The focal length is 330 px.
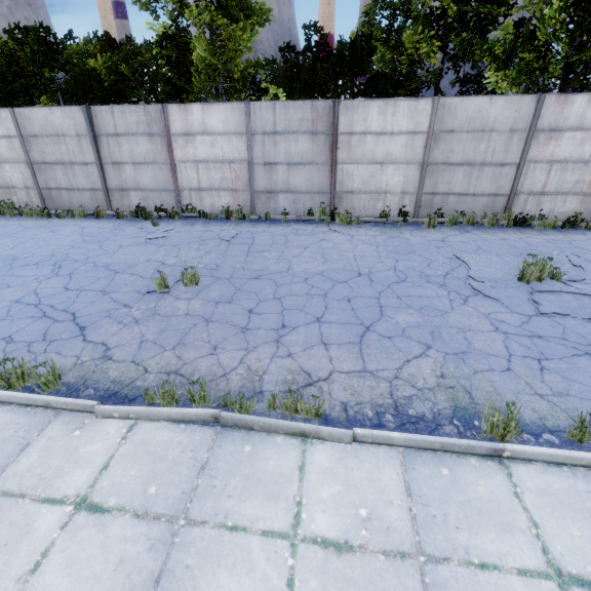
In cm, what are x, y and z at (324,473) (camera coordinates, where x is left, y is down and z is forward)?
(-29, 175, 330)

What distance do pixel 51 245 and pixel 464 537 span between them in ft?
37.1

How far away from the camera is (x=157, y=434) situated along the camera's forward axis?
145 inches

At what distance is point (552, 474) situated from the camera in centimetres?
331

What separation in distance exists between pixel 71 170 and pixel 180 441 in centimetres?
1295

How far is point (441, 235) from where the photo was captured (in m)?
10.0

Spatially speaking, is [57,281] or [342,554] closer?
[342,554]

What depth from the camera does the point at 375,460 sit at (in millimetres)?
3433

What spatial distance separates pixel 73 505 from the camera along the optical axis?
3008 millimetres

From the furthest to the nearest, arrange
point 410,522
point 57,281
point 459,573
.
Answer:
point 57,281 → point 410,522 → point 459,573

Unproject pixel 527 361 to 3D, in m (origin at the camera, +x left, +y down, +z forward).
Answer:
(-3.32, 0.94, 4.81)

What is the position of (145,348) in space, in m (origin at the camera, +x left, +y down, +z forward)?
(2.34, 0.82, 5.07)

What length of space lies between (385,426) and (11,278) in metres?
8.56

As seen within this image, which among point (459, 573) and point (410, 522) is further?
point (410, 522)

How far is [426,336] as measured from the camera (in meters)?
5.37

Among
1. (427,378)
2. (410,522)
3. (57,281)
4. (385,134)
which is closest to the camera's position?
(410,522)

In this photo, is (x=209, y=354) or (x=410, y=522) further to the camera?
(x=209, y=354)

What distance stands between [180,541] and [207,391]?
1716 mm

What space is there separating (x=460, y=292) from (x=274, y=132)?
7860 mm

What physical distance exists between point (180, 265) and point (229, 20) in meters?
10.0

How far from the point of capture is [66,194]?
12.7 m

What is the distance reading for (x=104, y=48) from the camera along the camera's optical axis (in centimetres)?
1233

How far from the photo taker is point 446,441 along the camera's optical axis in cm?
347
